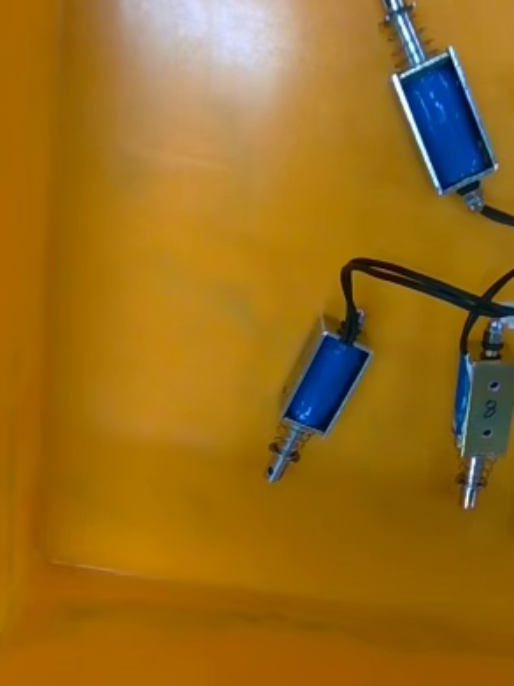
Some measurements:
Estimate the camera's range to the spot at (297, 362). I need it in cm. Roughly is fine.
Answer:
Approximately 20 centimeters.
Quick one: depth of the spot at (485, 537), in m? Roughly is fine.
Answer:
The spot at (485, 537) sits about 0.22 meters away.
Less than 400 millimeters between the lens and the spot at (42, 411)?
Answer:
yes
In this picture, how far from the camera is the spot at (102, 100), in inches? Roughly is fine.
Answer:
7 inches.
